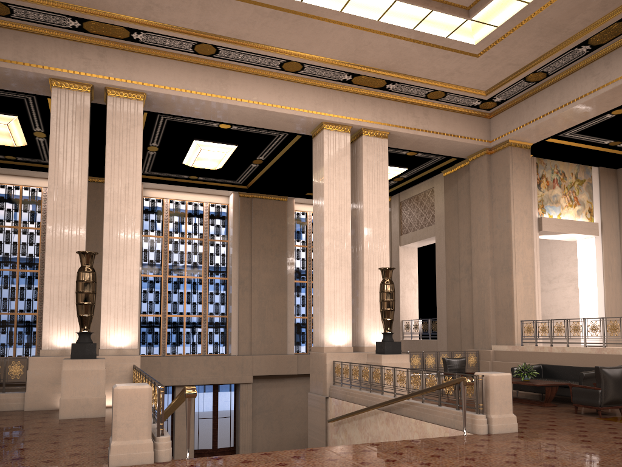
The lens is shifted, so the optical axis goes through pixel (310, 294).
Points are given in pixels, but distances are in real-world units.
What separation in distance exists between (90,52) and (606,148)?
521 inches

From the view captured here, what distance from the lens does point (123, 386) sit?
5609mm

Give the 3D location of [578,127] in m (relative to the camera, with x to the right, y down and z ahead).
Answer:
(6.68, -4.17, 13.36)

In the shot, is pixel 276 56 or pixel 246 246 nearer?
pixel 276 56

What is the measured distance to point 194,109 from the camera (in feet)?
39.0

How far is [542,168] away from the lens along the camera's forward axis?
49.7ft

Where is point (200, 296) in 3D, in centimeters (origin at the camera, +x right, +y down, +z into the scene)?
(-385, 5, 1857)

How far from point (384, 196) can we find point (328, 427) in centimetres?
566

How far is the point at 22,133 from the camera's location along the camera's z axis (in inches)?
532

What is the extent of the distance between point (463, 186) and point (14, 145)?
1225cm

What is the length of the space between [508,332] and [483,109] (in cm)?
582

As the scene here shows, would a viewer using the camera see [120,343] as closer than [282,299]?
Yes

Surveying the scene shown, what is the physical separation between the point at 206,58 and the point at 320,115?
9.15 feet

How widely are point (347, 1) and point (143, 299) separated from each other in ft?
38.3

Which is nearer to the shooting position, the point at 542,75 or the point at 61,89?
the point at 61,89

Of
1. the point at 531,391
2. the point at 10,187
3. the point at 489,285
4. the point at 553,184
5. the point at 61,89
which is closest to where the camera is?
the point at 61,89

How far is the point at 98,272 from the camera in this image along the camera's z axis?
55.0 feet

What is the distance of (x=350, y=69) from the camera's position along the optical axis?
1186 cm

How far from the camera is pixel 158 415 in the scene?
5754 mm

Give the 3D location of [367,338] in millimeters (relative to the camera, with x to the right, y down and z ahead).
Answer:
(1325, 1022, 12623)

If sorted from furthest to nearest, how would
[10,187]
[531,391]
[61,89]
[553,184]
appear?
[10,187] → [553,184] → [531,391] → [61,89]

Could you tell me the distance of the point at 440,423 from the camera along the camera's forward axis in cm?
802

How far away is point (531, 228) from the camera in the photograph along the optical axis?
13.8 m
